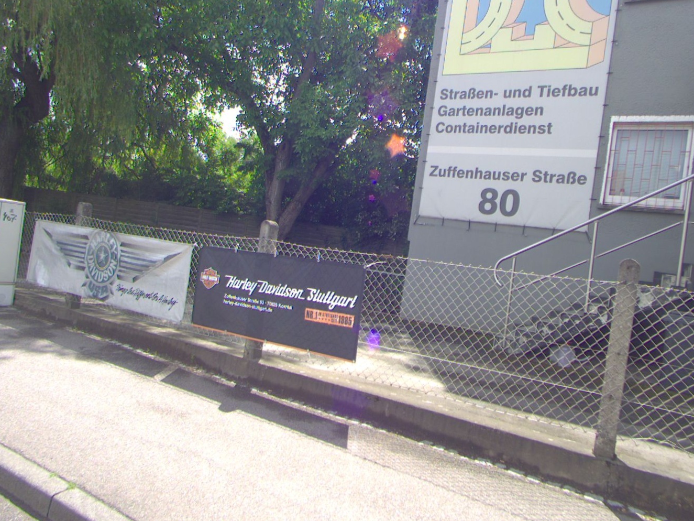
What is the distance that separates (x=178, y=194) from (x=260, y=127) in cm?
618

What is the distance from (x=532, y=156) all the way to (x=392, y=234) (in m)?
7.87

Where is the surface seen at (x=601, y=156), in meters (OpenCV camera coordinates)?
(4.12, -1.61, 8.20)

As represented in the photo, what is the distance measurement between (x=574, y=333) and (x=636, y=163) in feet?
10.4

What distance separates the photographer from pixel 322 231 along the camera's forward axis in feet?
57.4

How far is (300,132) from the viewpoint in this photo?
15.4m

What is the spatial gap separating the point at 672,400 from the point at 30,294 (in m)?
8.91

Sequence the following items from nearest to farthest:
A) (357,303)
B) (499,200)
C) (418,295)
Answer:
(357,303) < (499,200) < (418,295)

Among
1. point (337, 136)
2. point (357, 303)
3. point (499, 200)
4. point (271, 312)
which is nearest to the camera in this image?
point (357, 303)

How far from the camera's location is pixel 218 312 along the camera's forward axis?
512cm

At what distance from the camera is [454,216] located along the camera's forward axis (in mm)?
9424

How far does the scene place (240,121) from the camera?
1652 cm

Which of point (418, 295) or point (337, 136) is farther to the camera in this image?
point (337, 136)

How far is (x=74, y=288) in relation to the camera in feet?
21.0

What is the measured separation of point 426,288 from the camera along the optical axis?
965cm

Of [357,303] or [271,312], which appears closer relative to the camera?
[357,303]

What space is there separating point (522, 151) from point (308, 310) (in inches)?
231

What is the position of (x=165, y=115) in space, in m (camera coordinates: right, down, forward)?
(-7.69, -5.94, 22.22)

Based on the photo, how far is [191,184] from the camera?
18571 mm

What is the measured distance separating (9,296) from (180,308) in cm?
314

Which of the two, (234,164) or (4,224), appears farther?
(234,164)

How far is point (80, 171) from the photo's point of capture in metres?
20.3

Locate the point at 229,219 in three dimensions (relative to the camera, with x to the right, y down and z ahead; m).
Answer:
(-4.14, -1.40, 18.39)
